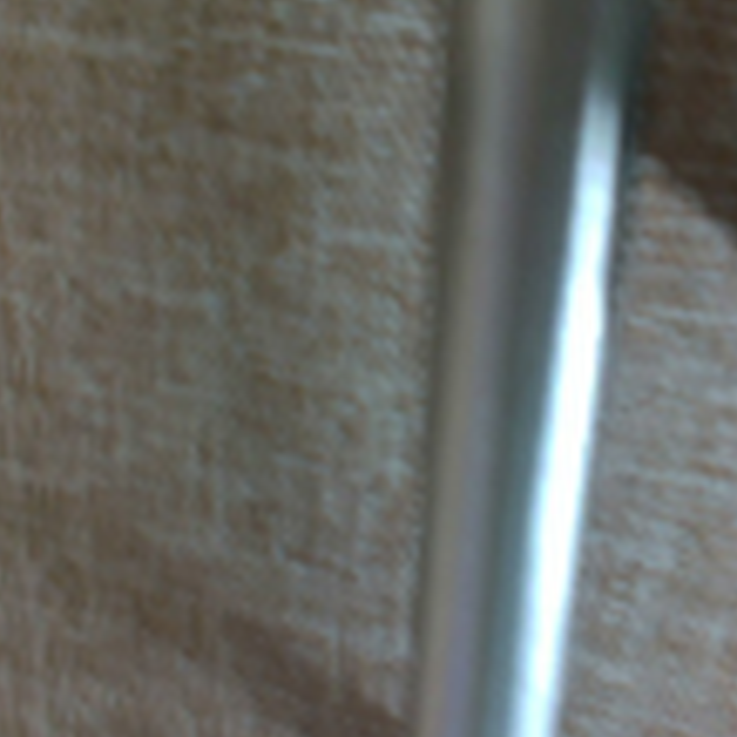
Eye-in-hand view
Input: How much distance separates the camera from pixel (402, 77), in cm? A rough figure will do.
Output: It's about 8 centimetres away.
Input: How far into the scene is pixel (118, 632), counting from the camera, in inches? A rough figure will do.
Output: Looks like 4 inches.
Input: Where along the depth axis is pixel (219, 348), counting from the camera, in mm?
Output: Roughly 93 millimetres from the viewpoint.
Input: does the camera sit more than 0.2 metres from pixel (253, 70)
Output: No
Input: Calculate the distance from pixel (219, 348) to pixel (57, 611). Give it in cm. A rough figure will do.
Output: roughly 4 centimetres
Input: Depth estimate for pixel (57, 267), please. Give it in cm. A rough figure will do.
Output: Approximately 9 centimetres.
